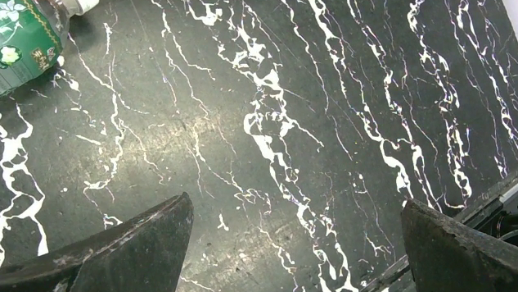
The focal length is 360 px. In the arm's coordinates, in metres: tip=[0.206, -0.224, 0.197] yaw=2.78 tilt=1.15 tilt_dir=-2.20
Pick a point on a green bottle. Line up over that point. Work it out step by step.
Green bottle: at (13, 25)
Going straight down, the gripper lands at: (191, 218)
Error right in the image: about -0.128 m
Error up in the image: about 0.111 m
Image right, in the arm's axes = (cos(yaw), sin(yaw)) = (cos(2.78), sin(2.78)) = (-0.935, 0.354)
Image up, in the arm's axes = (-sin(yaw), cos(yaw)) = (-0.354, -0.935)
Move = error right * image right + error up * image up = -0.128 * (-0.935, 0.354) + 0.111 * (-0.354, -0.935) = (0.080, -0.149) m
Target = tip + move = (0.206, -0.224) + (0.080, -0.149) = (0.286, -0.373) m
Length of the move = sqrt(0.080^2 + (-0.149)^2) = 0.169 m
Lined up before moving (within 0.02 m)? 0.169 >= 0.02, so no
